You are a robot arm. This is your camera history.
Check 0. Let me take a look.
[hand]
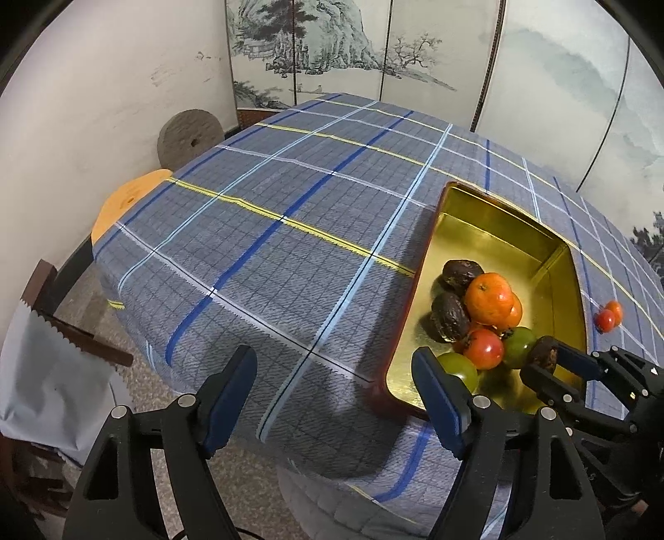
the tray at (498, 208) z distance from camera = 9.2 inches
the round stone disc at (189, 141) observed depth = 46.3 inches
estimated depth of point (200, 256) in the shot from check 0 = 9.1 inches
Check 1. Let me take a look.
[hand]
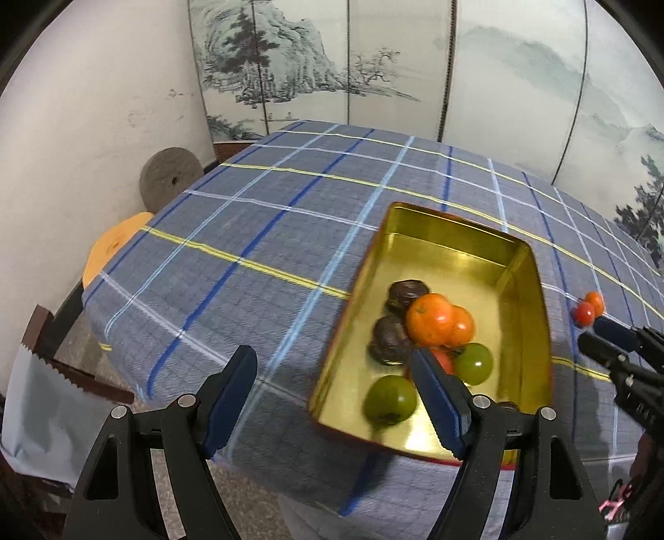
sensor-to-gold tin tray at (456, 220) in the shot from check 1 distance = 10.0 inches
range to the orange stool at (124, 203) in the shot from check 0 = 22.2 inches
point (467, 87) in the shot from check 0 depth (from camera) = 24.7 inches
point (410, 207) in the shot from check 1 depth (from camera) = 10.4 inches
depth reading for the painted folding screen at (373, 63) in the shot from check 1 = 29.9 inches
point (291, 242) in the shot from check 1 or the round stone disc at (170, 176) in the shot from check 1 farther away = the round stone disc at (170, 176) in the shot from check 1
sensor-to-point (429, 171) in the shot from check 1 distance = 16.8 inches
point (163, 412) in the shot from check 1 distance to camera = 2.4 inches
